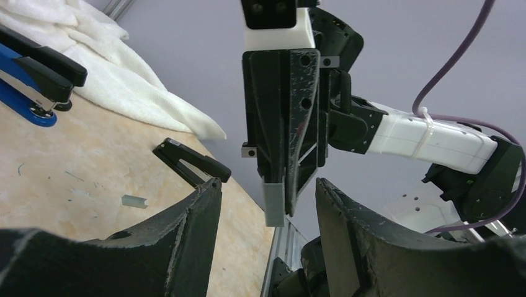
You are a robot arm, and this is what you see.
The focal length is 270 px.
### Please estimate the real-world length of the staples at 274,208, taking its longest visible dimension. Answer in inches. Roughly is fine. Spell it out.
One inch.

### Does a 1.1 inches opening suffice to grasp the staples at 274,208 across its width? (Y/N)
Y.

